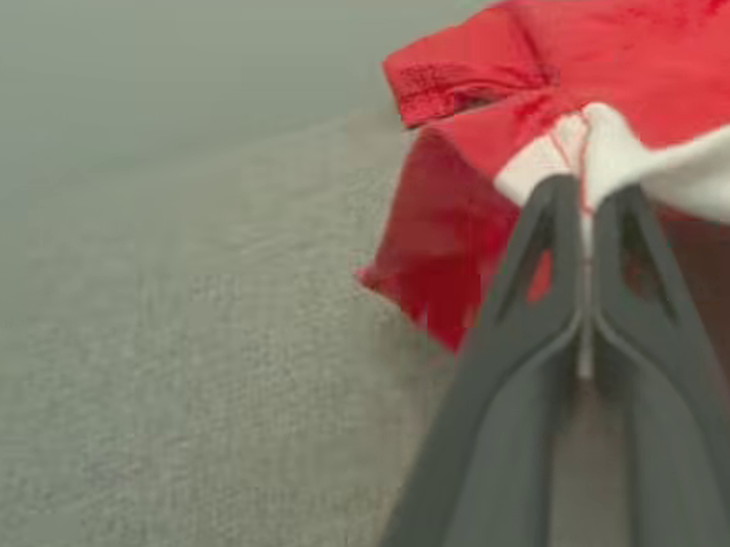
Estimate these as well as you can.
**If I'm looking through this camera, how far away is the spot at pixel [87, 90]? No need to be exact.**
Roughly 0.62 metres.

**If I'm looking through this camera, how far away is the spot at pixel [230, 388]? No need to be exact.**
Roughly 0.23 metres.

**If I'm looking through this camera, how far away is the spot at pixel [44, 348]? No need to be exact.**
Roughly 0.26 metres.

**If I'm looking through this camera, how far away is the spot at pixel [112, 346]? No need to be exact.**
Roughly 0.25 metres.

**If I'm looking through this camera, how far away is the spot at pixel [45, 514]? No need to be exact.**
Roughly 0.22 metres.

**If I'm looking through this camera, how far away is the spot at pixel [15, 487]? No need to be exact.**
Roughly 0.23 metres.

